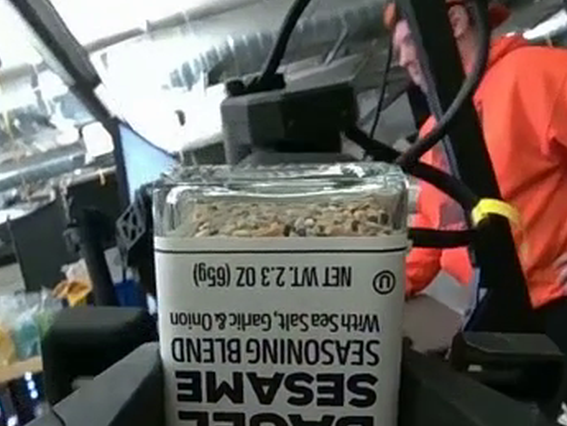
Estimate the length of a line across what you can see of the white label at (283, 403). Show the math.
Actual size ≈ 3.9 cm
Endpoints: (169, 405), (397, 402)
Apparent size = sqrt((397 - 169)^2 + (405 - 402)^2) = 228 px
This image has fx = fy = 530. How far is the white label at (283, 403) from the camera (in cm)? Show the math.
Distance = focal length * actual size / apparent size = 530 * 3.9 / 228 = 9.1 cm
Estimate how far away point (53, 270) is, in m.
2.791
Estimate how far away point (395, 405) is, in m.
0.090
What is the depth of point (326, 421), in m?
0.090
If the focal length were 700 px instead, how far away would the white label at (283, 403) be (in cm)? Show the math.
Distance = focal length * actual size / apparent size = 700 * 3.9 / 228 = 12.0 cm
